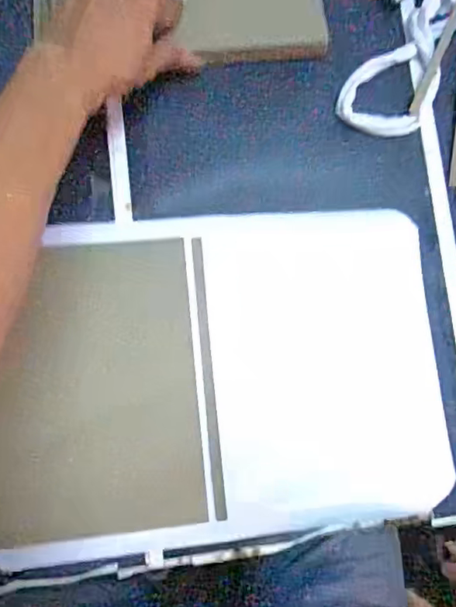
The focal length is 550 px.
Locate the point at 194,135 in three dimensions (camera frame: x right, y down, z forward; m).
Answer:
(-0.030, -0.151, 0.503)

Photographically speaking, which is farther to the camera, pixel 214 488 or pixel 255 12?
pixel 255 12

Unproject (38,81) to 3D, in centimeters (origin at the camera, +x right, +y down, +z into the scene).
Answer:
(-11.6, -13.6, 34.8)

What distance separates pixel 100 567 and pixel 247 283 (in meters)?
0.25

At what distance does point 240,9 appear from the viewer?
51.5 centimetres

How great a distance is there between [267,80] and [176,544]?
1.316 feet

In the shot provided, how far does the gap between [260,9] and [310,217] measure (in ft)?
0.65

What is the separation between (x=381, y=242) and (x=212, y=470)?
245 mm

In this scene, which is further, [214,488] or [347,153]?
[347,153]

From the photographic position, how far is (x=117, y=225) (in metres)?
0.48

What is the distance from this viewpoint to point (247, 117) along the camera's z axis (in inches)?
19.92

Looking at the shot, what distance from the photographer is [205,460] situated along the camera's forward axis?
445 millimetres

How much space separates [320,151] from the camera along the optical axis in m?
0.52

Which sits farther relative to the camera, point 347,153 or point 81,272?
point 347,153

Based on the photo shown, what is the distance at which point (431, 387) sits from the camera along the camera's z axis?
0.47 meters

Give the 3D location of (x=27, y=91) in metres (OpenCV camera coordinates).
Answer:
(-0.119, -0.126, 0.338)

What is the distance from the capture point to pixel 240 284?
1.564 feet

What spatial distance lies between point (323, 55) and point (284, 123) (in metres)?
0.07

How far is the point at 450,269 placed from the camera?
0.49m

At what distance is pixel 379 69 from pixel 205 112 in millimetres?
166

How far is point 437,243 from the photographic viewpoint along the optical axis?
1.631 ft
